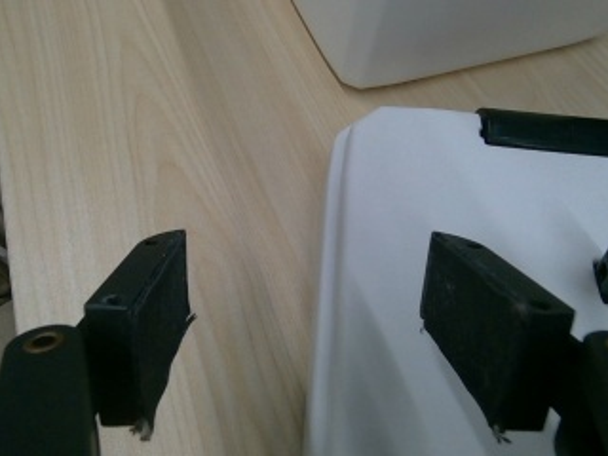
From where the camera stands, is the white lid @ (474, 200) or the spot at pixel (219, 90) closer?
A) the spot at pixel (219, 90)
B) the white lid @ (474, 200)
B)
What's the depth to the spot at pixel (173, 257)?
A) 13 centimeters
B) 9 centimeters
B)
Is the spot at pixel (396, 25) less than 10 centimeters away from where the picture was taken?
A) No
B) Yes
A)
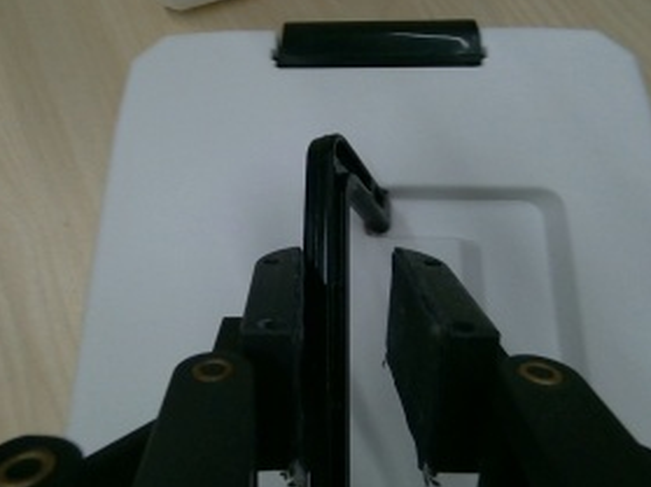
From where the camera stands, is the handle @ (327, 206) or the spot at pixel (542, 366) closer?
A) the handle @ (327, 206)
B) the spot at pixel (542, 366)
B)
What's the depth to the spot at pixel (456, 334)?
A) 20 centimeters
B) 34 centimeters
C) 7 centimeters
D) 12 centimeters
C)
Is the spot at pixel (87, 45) less than 10 centimeters away from where the picture was taken?
A) No
B) Yes
A)
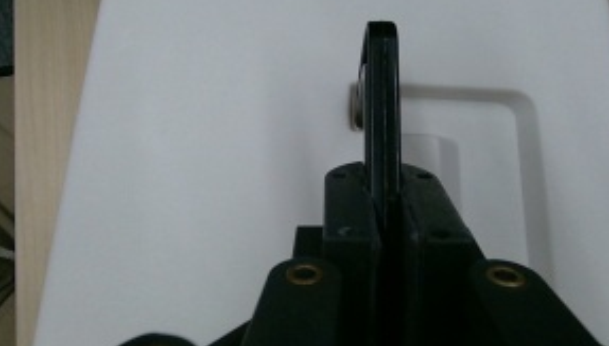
From where the camera stands, is the lid @ (232, 124) or the spot at pixel (264, 315) closer?
A) the spot at pixel (264, 315)
B) the lid @ (232, 124)
A)
What's the depth to the spot at pixel (56, 164)?
A) 70 centimeters
B) 16 centimeters
C) 34 centimeters
D) 147 centimeters
C)
Is the spot at pixel (251, 249) less than 7 centimeters away from where the picture was taken?
A) Yes
B) No
B)
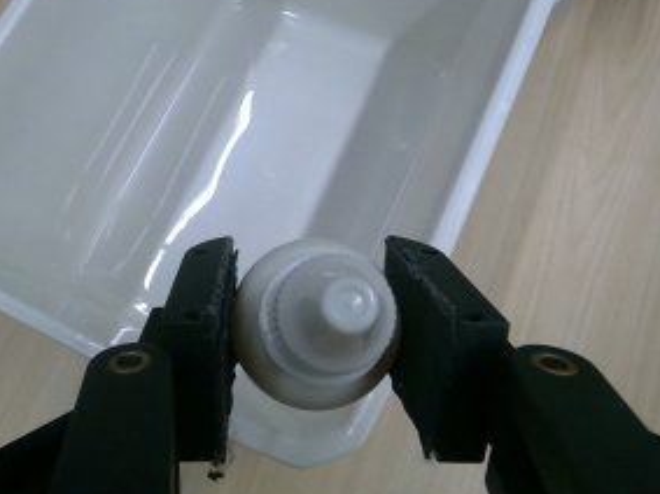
From where the camera stands, is the bin @ (215, 140) or the spot at pixel (31, 264) closer?
A) the spot at pixel (31, 264)
B) the bin @ (215, 140)
A)
What's the depth to the spot at pixel (647, 203)?
A) 31 centimeters
B) 18 centimeters
A)
Is the small white capped bottle @ (316, 320) less than 10 centimeters away from where the picture was taken?
A) Yes
B) No
A)
